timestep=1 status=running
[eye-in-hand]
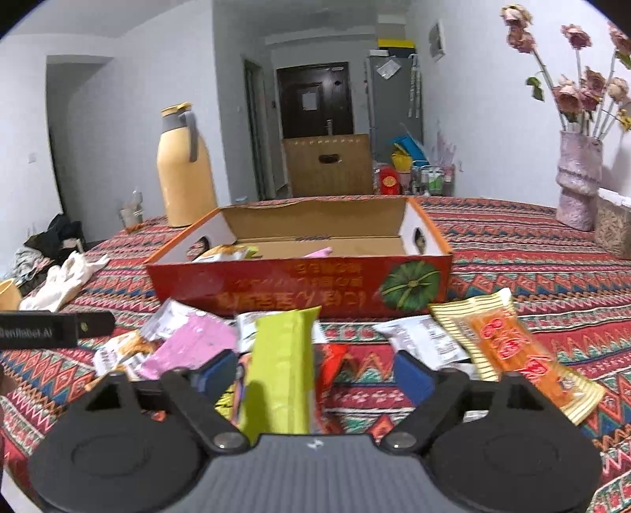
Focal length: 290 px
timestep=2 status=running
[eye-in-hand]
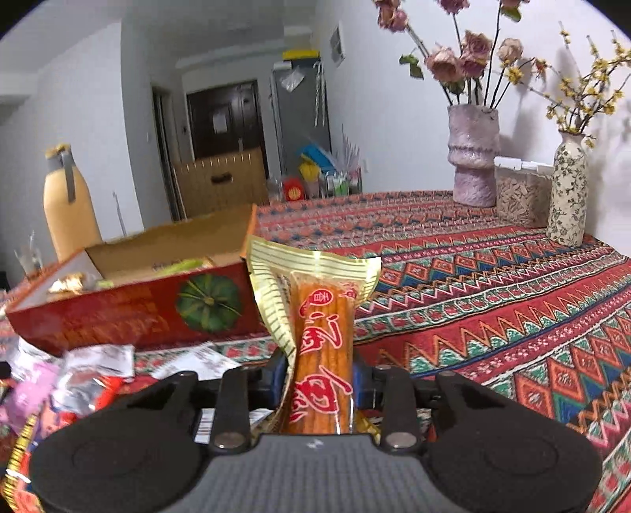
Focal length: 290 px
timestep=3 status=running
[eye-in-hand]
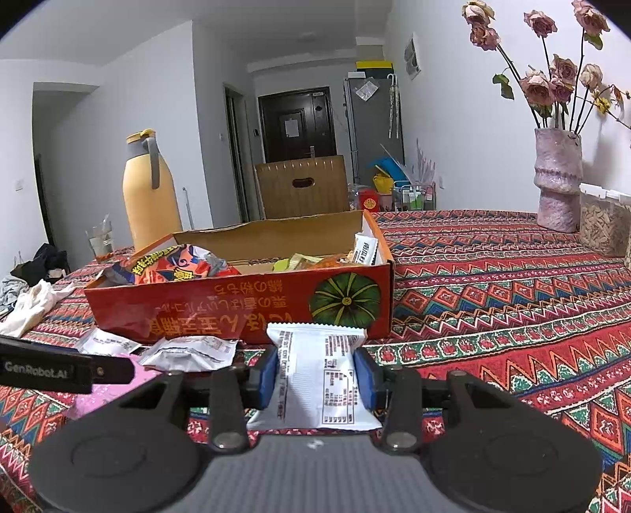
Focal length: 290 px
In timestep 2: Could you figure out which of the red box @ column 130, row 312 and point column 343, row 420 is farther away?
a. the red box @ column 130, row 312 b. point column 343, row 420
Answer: a
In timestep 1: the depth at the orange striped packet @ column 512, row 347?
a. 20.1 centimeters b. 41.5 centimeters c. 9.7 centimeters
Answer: a
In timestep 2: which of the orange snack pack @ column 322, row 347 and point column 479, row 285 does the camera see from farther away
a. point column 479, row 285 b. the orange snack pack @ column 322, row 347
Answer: a
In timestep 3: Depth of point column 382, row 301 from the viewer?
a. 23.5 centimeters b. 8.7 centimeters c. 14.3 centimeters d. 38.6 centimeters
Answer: a
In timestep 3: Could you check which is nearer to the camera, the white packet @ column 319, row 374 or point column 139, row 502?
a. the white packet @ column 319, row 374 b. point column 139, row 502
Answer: b
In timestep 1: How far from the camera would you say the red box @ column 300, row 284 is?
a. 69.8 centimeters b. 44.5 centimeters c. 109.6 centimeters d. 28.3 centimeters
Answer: d
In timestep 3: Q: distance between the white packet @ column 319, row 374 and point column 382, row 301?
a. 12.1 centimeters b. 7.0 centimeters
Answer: a
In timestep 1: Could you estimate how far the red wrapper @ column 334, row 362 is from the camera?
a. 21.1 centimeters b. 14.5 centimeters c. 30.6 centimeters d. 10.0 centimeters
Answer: a
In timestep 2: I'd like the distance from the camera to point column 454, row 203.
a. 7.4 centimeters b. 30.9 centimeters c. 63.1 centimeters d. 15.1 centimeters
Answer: c
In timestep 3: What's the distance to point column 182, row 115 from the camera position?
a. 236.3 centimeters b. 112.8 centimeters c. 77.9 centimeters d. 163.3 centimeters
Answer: a
